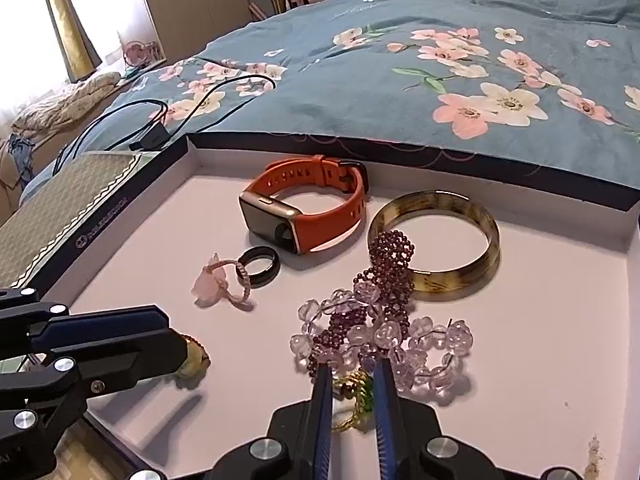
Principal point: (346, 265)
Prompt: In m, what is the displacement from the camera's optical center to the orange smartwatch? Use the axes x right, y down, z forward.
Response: (-0.023, -0.021, 0.182)

